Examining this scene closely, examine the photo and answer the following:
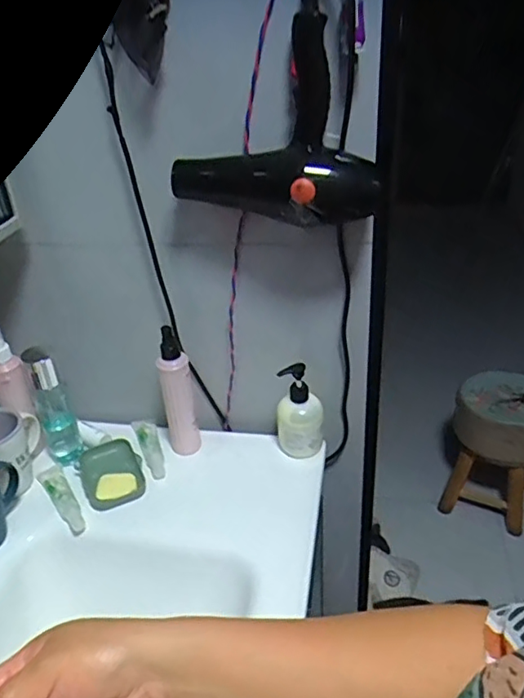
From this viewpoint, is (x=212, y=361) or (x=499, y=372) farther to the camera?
(x=499, y=372)

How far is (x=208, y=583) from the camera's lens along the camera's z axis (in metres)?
0.73

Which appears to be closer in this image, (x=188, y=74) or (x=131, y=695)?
(x=131, y=695)

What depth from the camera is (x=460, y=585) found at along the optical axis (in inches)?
79.83

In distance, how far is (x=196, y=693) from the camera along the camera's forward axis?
337 mm

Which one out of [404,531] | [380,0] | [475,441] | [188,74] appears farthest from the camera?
[404,531]

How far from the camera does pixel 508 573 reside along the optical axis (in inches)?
79.74

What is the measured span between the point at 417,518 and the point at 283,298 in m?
1.52

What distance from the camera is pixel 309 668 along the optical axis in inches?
13.57

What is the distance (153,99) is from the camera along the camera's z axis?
2.263 ft

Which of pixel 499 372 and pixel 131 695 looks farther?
pixel 499 372

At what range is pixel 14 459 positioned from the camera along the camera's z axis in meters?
0.78

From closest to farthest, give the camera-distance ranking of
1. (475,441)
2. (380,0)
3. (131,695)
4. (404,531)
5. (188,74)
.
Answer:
(131,695)
(380,0)
(188,74)
(475,441)
(404,531)

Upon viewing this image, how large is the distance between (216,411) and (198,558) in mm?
256

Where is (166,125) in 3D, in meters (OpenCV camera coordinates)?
(-0.117, -0.273, 0.704)

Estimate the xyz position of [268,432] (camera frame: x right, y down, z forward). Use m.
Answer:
(0.011, 0.134, 0.920)

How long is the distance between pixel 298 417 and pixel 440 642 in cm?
49.0

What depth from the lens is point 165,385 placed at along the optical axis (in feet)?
2.72

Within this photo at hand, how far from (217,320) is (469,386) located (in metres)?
1.22

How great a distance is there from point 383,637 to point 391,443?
5.923 ft

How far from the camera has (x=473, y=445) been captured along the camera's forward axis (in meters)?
1.88

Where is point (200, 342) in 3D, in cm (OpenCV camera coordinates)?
(-9.5, -1.1, 88.9)

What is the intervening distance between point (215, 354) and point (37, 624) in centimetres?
43.5
